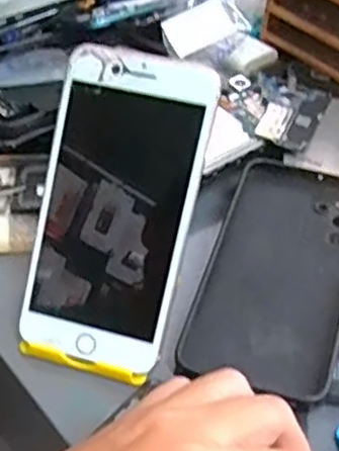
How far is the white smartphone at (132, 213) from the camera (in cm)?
33.9
